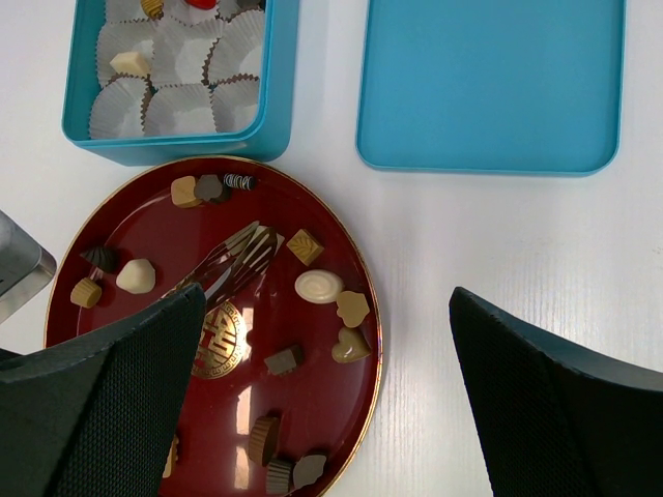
If I widen the canvas only on the side opposite where the gold emblem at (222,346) lies relative to the gripper, do I extend the left or right edge? right
From the camera's view, which side of the gripper is the gold emblem on, left or right? left
